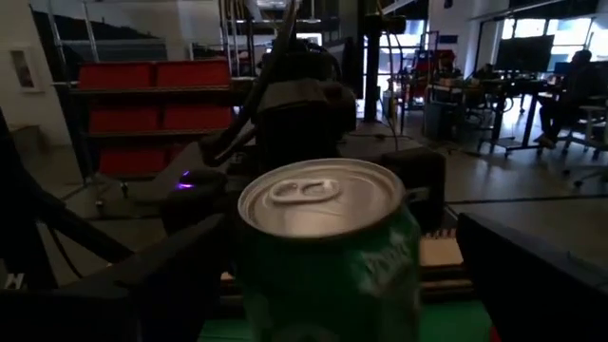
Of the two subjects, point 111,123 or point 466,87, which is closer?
point 111,123

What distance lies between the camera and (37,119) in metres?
3.86

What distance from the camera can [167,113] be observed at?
240.3 centimetres

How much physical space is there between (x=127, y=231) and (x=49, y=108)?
8.802 ft

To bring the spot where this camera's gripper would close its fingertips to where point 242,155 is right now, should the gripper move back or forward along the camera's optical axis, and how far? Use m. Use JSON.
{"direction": "forward", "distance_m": 0.859}

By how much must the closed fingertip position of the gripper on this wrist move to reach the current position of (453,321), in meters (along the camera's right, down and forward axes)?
(0.212, 0.206, 0.353)

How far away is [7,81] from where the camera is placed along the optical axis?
3679 millimetres

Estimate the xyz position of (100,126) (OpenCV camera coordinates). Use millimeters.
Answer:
(-1597, -357, 2381)

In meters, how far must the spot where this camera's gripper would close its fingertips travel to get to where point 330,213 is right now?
0.02

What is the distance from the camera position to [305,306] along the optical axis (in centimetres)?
8.0

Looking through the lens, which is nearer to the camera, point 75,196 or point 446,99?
point 75,196

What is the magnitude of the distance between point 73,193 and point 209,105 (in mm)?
1907

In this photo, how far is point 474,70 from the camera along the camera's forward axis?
4.75 metres

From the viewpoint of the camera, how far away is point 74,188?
10.526ft

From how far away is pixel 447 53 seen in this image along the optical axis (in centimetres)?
474.3

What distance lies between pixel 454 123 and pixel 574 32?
1.93 m

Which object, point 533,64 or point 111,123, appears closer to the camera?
point 111,123

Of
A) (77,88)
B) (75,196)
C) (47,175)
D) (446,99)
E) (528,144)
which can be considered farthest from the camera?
(446,99)

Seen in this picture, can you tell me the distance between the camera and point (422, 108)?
497.2cm

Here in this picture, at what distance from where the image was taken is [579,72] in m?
3.29

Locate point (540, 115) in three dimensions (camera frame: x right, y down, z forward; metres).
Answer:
(2.994, -0.734, 3.914)

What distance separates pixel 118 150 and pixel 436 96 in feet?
14.07

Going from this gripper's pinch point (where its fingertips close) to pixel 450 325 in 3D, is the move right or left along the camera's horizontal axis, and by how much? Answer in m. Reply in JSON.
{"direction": "right", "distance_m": 0.205}

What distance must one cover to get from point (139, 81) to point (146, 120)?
0.29 m

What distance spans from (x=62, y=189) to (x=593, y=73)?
5748mm

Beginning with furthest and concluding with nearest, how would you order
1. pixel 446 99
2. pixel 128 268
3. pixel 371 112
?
pixel 446 99, pixel 371 112, pixel 128 268

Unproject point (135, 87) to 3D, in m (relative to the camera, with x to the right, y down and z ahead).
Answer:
(-1.271, -0.633, 2.289)
